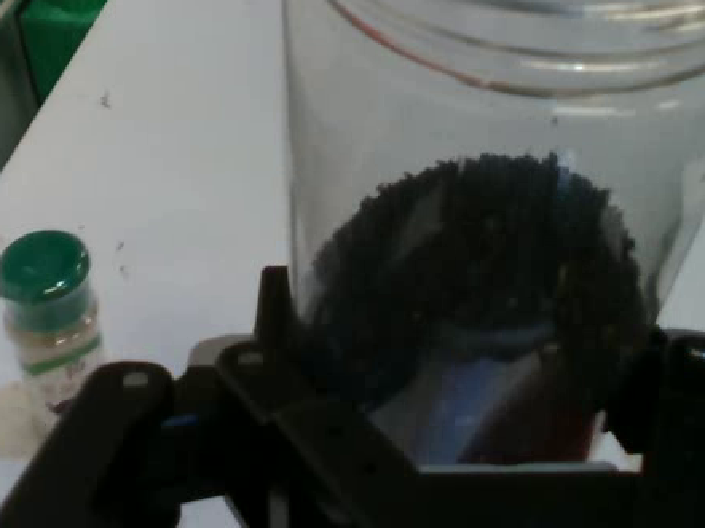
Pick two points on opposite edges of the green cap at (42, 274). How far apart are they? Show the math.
Actual span ≈ 3.9 cm
Endpoints: (40, 330), (44, 231)
Span in the image = √((44 - 40)² + (330 - 231)²) = 99 px
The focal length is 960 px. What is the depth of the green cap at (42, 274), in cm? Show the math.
Distance = focal length × actual span / span in the image = 960 × 3.9 / 99 = 37.8 cm
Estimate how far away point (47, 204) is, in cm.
55.1
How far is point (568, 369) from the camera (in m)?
0.134
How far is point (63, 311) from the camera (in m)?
0.374
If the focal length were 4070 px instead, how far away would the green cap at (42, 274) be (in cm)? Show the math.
Distance = focal length × actual span / span in the image = 4070 × 3.9 / 99 = 160.3 cm
